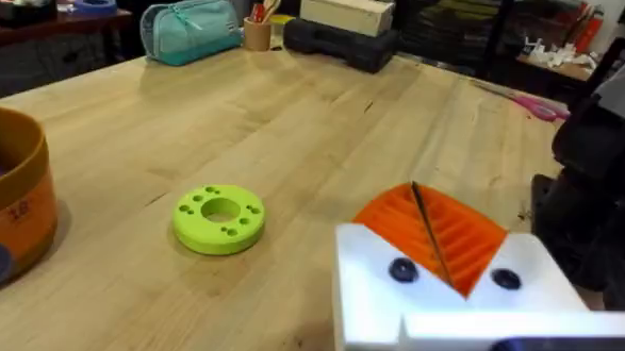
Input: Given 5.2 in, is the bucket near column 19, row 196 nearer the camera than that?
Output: no
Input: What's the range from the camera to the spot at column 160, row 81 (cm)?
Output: 65.0 cm from the camera.
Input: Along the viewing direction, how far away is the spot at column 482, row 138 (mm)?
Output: Around 639 mm.
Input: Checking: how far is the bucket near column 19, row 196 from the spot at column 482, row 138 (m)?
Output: Straight line: 0.614 m.
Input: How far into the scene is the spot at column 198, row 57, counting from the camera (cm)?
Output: It's roughly 75.7 cm from the lens.
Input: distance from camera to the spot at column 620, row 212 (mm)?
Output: Estimated at 363 mm.
